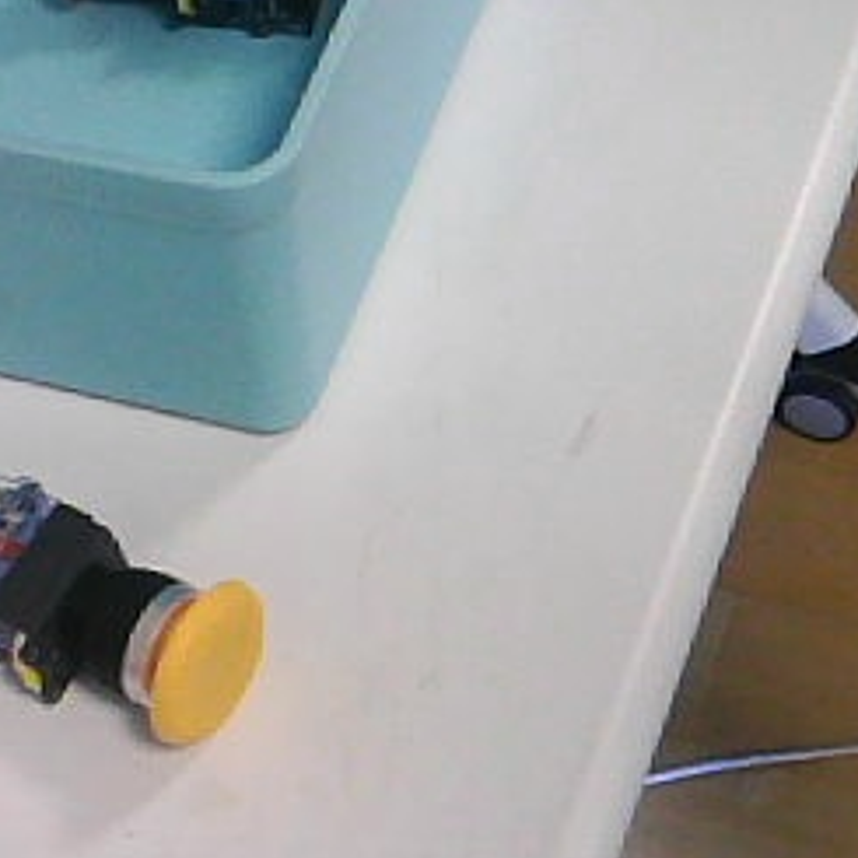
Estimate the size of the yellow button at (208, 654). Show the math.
Physical size ~ 3.8 cm
Opposite edges: (178, 745), (232, 582)
Apparent size = sqrt((232 - 178)**2 + (745 - 582)**2) = 172 px
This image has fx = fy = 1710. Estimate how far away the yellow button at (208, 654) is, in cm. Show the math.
Depth = focal length * physical size / apparent size = 1710 * 3.8 / 172 = 37.8 cm
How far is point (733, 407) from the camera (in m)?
0.419
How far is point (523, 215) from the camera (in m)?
0.456
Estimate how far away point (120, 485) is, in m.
0.429
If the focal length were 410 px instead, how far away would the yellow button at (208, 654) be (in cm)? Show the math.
Depth = focal length * physical size / apparent size = 410 * 3.8 / 172 = 9.1 cm
